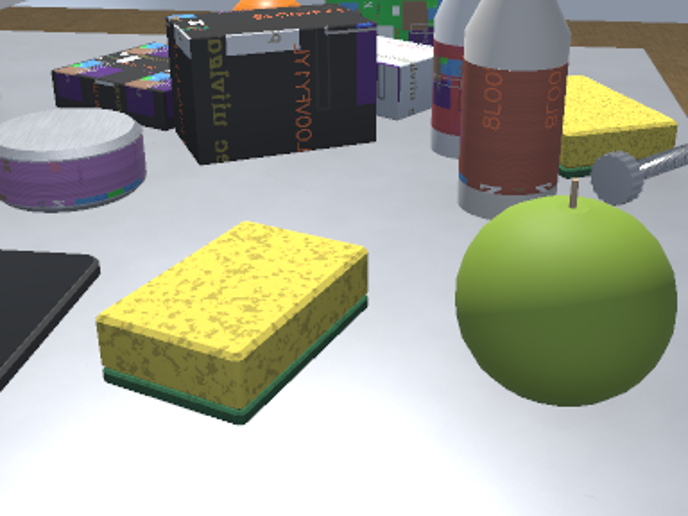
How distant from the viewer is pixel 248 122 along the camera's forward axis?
0.56 metres

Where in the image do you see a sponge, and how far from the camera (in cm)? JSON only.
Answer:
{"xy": [233, 319], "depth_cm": 33.5}

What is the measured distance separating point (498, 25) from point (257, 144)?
18.4 cm

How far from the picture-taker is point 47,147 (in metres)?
0.49

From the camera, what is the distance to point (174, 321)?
0.34m

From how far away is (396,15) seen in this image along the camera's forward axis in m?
0.74

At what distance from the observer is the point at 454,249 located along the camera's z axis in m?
0.45

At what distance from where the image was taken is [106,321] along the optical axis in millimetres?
338

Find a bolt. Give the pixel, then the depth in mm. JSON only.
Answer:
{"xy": [627, 174], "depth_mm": 485}

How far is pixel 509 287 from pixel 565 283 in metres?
0.02

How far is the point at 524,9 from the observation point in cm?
44.1

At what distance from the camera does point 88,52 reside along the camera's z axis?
2.709 ft

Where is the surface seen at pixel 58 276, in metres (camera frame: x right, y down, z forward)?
(-0.126, 0.008, 0.413)

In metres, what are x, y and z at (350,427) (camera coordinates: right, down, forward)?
(0.002, 0.059, 0.325)
